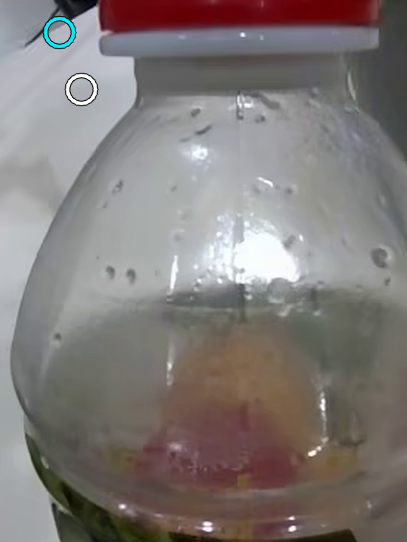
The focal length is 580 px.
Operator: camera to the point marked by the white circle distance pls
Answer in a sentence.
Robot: The picture puts the point marked by the white circle at a depth of 75.6 cm.
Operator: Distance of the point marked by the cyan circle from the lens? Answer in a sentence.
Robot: The depth at the point marked by the cyan circle is 85.6 cm.
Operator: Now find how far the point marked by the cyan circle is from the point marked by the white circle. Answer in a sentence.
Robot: The straight-line distance between the point marked by the white circle and the point marked by the cyan circle is 15.1 cm.
